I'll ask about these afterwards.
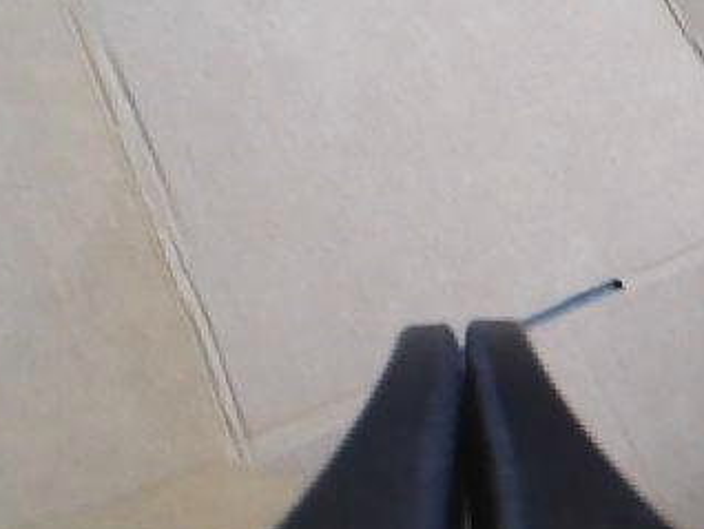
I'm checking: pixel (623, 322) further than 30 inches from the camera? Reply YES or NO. NO.
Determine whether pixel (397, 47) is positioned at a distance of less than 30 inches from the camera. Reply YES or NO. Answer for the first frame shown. YES.
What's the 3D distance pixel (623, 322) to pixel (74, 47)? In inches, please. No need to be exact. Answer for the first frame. 7
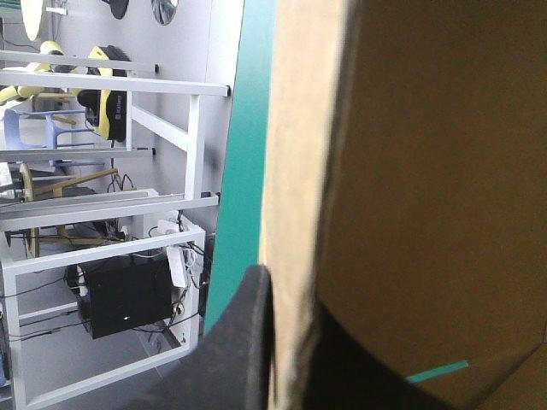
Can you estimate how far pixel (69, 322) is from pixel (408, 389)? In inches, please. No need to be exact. 129
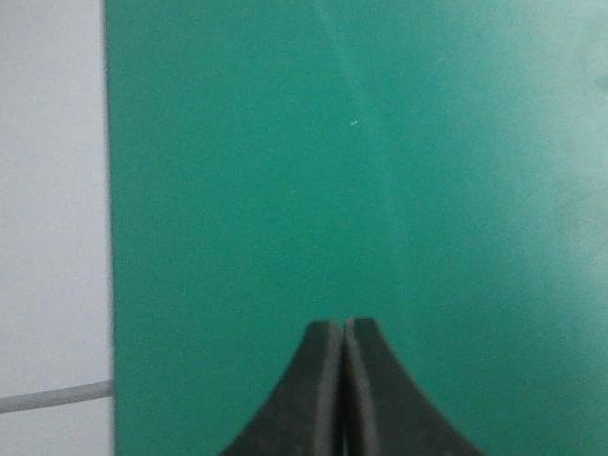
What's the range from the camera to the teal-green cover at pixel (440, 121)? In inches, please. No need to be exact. 14
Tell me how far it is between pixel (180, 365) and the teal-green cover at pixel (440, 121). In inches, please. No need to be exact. 9
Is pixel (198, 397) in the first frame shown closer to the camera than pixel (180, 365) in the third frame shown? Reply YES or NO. YES.
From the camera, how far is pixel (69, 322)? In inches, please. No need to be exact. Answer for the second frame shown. 114
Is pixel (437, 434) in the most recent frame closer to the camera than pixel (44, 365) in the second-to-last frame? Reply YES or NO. YES.
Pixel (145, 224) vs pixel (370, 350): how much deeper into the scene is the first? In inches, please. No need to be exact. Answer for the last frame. 13
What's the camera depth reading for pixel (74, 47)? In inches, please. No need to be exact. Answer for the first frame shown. 13
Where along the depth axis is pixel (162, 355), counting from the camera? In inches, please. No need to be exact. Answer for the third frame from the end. 12
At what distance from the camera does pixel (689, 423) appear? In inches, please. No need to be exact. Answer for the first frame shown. 12
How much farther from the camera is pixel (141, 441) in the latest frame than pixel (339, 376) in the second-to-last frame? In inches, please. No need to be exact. 13
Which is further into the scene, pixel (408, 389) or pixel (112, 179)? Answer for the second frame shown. pixel (112, 179)
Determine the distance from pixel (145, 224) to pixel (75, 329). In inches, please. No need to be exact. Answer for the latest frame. 3
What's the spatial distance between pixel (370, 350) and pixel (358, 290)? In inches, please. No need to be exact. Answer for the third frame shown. 10
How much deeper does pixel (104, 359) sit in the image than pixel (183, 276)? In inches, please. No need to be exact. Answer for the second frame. 20
